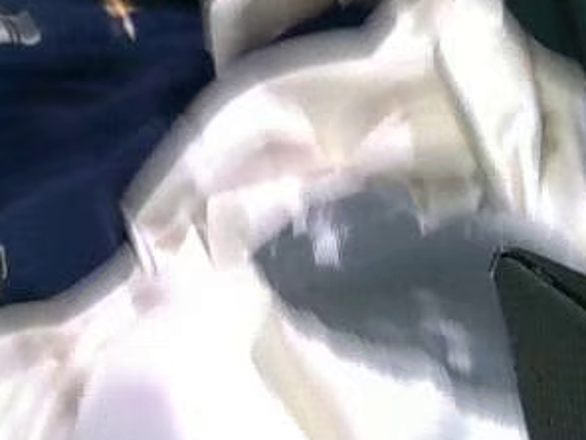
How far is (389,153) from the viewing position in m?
0.239

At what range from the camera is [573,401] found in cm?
9.9

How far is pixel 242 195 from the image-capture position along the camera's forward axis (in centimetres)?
23.6

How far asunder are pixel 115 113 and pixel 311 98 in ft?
0.227

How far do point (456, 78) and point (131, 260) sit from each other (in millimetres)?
108

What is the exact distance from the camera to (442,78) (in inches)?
9.66

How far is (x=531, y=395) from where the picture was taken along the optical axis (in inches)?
4.39

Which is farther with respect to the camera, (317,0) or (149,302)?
(317,0)

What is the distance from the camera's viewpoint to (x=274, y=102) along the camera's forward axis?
255 millimetres

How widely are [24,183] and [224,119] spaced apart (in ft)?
0.214

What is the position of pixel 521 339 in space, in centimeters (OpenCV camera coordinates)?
(3.0, 1.6, 11.5)

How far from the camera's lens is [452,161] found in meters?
0.228

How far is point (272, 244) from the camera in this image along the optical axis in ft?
0.733

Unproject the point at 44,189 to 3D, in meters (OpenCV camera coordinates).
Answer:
(-0.075, -0.009, 0.234)

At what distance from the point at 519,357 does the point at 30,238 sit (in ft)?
0.492

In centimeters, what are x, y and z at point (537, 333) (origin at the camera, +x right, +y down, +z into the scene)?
(3.1, 1.4, 10.9)

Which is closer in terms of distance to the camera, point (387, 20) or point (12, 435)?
point (12, 435)

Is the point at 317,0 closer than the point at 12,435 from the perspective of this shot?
No

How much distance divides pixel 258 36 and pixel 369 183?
0.109 metres

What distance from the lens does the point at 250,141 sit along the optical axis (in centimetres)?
25.0
